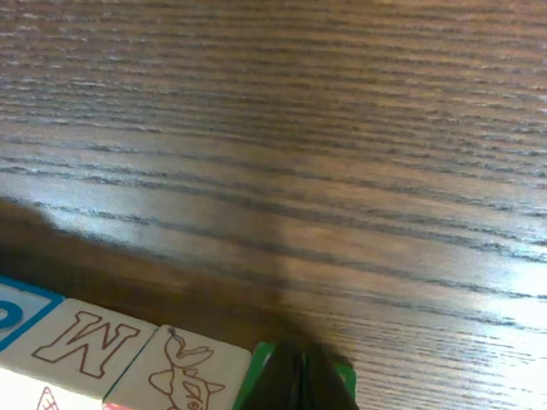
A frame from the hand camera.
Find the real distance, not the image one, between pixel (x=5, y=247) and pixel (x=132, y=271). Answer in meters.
~0.042 m
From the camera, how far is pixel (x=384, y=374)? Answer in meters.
It's 0.114 m away.
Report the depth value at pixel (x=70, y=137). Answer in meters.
Approximately 0.110 m.
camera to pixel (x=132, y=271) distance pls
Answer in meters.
That's 0.121 m.
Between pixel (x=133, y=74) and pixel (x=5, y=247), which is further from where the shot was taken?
Pixel (x=5, y=247) is further away.
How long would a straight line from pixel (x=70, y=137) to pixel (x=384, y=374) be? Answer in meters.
Somewhere around 0.108 m.
